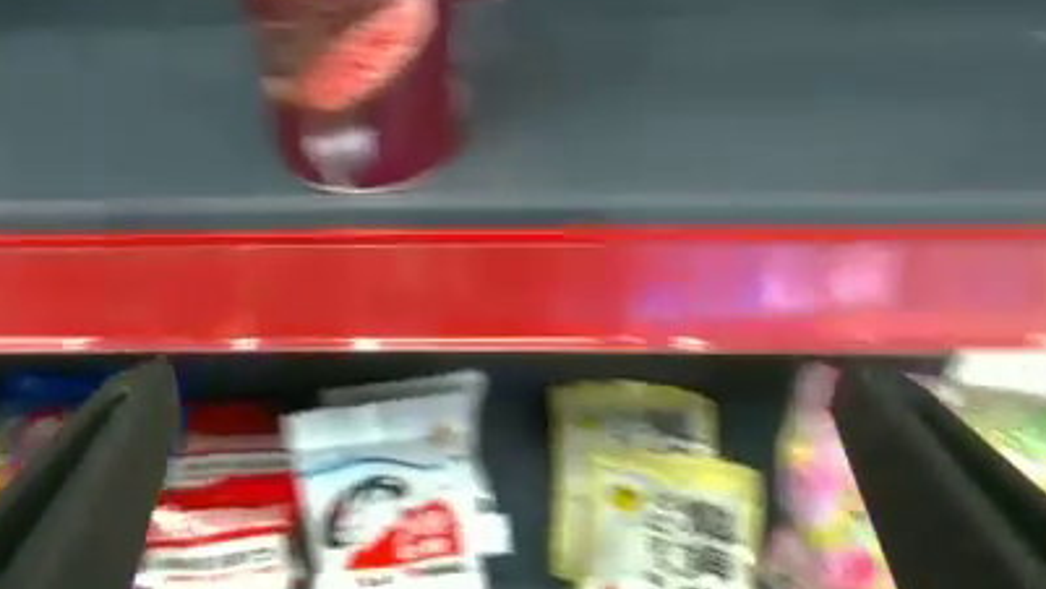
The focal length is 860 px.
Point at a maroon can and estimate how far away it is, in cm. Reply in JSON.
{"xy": [348, 3], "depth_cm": 22.4}
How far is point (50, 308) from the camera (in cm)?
27.8
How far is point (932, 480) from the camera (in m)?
0.099
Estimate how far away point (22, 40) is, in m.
0.366
